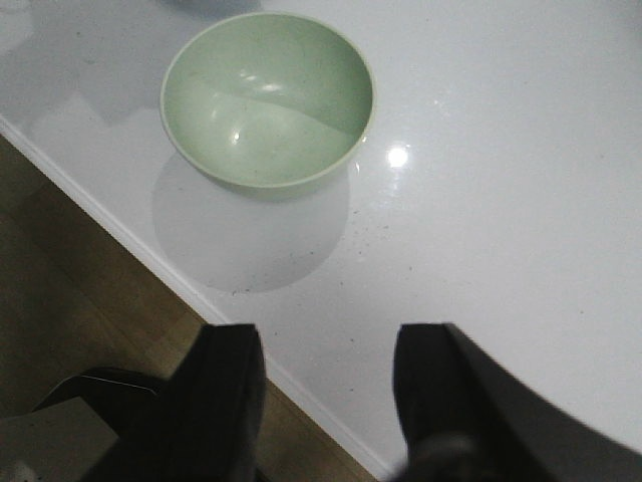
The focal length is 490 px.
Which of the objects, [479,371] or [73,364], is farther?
[73,364]

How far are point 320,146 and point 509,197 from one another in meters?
0.14

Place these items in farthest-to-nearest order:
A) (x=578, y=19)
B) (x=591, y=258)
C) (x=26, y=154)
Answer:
(x=578, y=19) → (x=26, y=154) → (x=591, y=258)

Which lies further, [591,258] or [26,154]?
[26,154]

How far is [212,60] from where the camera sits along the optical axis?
1.087 ft

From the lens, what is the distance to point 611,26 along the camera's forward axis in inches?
16.65

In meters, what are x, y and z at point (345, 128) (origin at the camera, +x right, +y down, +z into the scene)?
(0.019, -0.069, 0.339)

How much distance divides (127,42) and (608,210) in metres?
0.39

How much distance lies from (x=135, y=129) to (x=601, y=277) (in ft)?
1.12

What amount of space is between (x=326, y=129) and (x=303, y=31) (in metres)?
0.07

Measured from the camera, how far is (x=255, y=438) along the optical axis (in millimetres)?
99

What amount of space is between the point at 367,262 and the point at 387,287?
0.02 metres

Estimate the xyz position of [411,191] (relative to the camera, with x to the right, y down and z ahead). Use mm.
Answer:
(67, -27, 354)

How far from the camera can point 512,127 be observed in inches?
14.88

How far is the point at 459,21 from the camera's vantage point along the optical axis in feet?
1.38

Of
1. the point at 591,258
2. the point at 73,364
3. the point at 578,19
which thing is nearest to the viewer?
the point at 591,258

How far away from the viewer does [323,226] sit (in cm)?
34.0

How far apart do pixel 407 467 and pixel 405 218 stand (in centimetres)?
27.8

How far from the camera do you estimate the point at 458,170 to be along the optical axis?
362 mm

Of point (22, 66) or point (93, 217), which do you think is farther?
point (22, 66)

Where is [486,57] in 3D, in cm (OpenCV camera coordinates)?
(13.7, -14.0, 40.5)

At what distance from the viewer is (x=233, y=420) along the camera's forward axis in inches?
3.18

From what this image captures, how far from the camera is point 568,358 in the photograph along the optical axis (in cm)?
30.9
